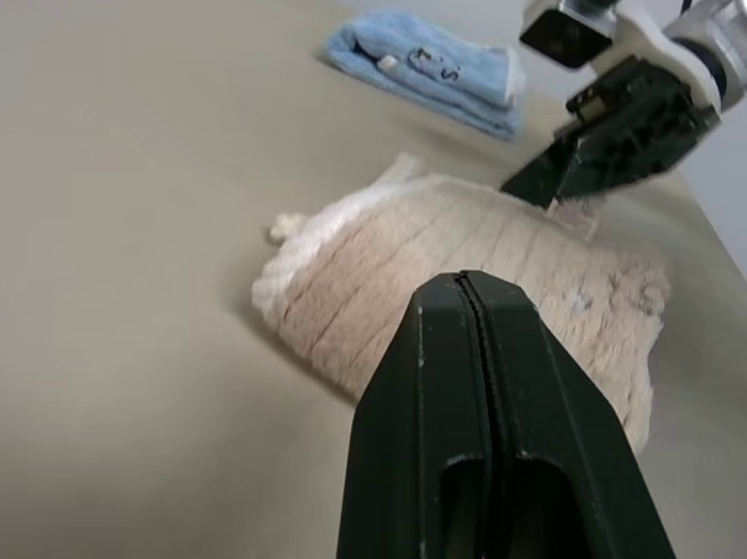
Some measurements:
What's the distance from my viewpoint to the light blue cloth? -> Approx. 16.7 in
